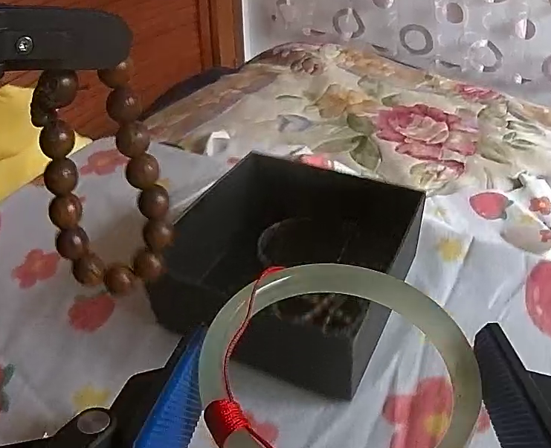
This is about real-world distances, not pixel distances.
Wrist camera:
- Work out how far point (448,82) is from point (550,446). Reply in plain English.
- Point (550,446) lies at a distance from point (448,82) of about 135.6 cm.
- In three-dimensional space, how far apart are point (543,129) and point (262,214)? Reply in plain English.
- Point (262,214) lies at a distance from point (543,129) of about 98.5 cm.
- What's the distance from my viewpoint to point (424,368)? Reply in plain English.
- The depth of point (424,368) is 23.8 cm.
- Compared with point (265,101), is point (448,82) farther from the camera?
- yes
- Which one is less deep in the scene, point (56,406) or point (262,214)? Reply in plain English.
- Of point (56,406) and point (262,214), the lower depth value goes to point (56,406).
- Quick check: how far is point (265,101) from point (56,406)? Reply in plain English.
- Measured in 3D, the distance from point (265,101) to point (56,406) is 94.9 cm.
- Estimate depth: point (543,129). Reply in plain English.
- The depth of point (543,129) is 100.5 cm.
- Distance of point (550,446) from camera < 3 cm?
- no
